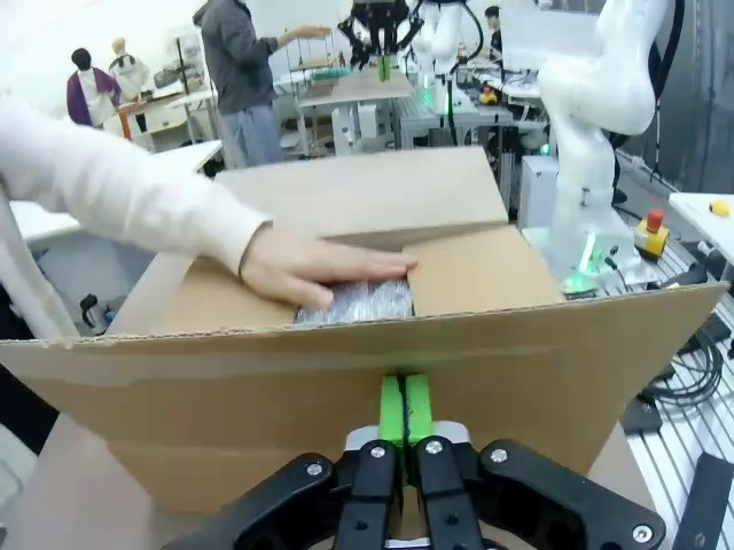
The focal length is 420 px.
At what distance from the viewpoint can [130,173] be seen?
365 millimetres

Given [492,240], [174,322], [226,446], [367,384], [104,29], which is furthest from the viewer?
[104,29]

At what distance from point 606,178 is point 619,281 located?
202 mm

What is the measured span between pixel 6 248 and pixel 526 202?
2.067 metres

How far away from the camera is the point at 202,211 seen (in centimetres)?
37.0

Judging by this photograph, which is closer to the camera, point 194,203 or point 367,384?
point 367,384

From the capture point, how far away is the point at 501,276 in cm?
35.3

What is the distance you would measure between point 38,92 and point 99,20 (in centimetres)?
111.8

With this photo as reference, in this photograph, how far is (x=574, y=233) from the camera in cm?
70.3

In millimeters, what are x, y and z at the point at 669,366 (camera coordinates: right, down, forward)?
(469, 132, 510)

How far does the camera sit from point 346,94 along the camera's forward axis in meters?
1.939

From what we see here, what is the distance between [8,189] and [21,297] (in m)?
0.137

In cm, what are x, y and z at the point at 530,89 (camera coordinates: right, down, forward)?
(89.2, -102.3, 195.4)

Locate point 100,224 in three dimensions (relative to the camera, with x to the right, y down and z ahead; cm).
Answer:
(-28.3, -6.0, 38.2)

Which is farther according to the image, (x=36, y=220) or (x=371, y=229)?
(x=36, y=220)

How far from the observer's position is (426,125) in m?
1.960

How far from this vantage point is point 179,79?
152.55 inches

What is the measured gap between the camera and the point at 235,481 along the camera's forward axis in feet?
0.794

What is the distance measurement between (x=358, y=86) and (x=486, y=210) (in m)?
1.942

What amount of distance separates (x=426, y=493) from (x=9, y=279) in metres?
0.542

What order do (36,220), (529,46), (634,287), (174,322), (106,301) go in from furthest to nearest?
(529,46)
(106,301)
(36,220)
(634,287)
(174,322)

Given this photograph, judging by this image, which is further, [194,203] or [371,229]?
[371,229]

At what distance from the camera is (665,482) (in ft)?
1.248
